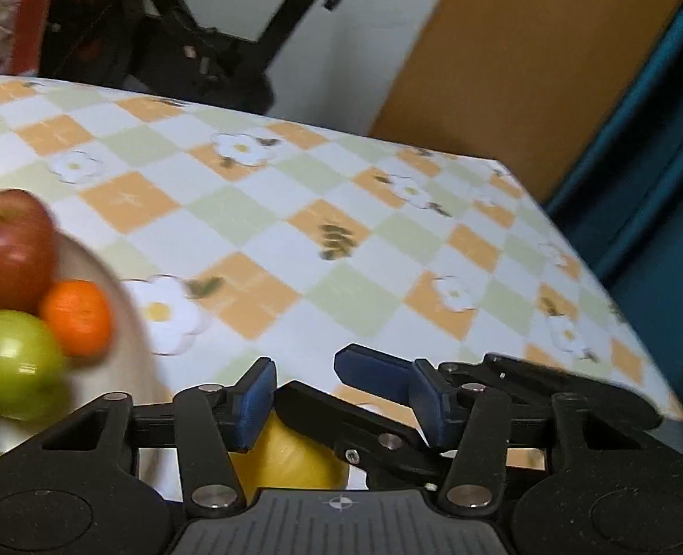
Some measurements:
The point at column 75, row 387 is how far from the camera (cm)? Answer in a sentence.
The distance between the lens and the point at column 75, row 387 is 17.2 cm.
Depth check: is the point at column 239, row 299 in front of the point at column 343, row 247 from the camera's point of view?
Yes.
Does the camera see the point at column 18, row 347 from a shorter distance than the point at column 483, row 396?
No.
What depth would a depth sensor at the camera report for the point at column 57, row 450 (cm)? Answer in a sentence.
Relative to the camera, the point at column 57, row 450 sits at a depth of 6.3 cm.
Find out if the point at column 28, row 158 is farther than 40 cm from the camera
No.
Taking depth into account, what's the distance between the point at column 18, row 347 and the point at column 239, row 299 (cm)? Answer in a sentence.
Taking depth into account, the point at column 18, row 347 and the point at column 239, row 299 are 14.1 cm apart.
